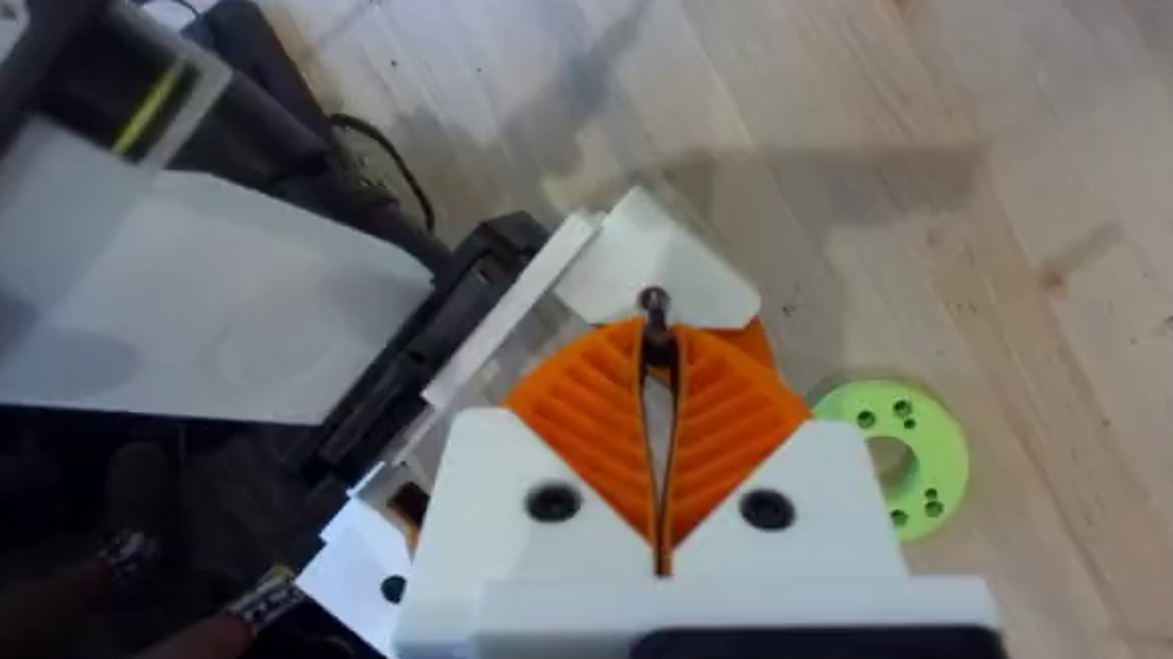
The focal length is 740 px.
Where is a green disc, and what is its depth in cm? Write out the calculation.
Location: (909, 429)
Edges: (861, 383), (952, 514)
Size in the image = √((952 − 861)² + (514 − 383)²) = 160 px
Actual size ≈ 8.6 cm
Depth = focal length × actual size ÷ size in the image = 740 × 8.6 ÷ 160 = 39.8 cm
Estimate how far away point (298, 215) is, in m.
0.18
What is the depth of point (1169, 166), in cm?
36.4
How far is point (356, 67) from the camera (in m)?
0.40
